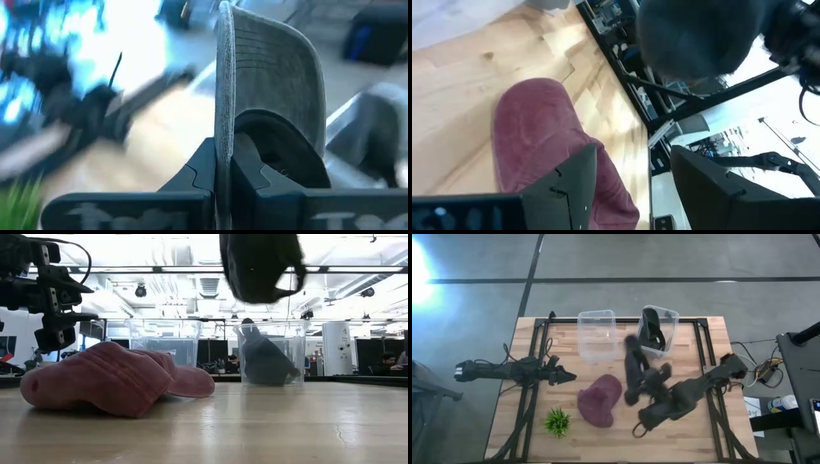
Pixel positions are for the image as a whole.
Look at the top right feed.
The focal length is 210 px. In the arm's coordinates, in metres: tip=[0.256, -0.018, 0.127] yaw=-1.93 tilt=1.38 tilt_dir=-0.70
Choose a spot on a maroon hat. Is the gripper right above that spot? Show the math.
Maroon hat: at (539, 141)
Going straight down, the gripper lands at: (463, 214)
Offset right in the picture ≈ 0.032 m
Offset up in the picture ≈ 0.096 m
Picture right, in the arm's axes = (cos(yaw), sin(yaw)) = (cos(-1.93), sin(-1.93)) = (-0.352, -0.936)
Picture up, in the arm's axes = (-sin(yaw), cos(yaw)) = (0.936, -0.352)
Move = offset right * picture right + offset up * picture up = 0.032 * (-0.352, -0.936) + 0.096 * (0.936, -0.352) = (0.079, -0.064) m
New position = tip + move = (0.256, -0.018) + (0.079, -0.064) = (0.335, -0.082) m
Distance to move = sqrt(0.079^2 + (-0.064)^2) = 0.102 m
Lined up (within 0.02 m)? 0.102 >= 0.02, so no
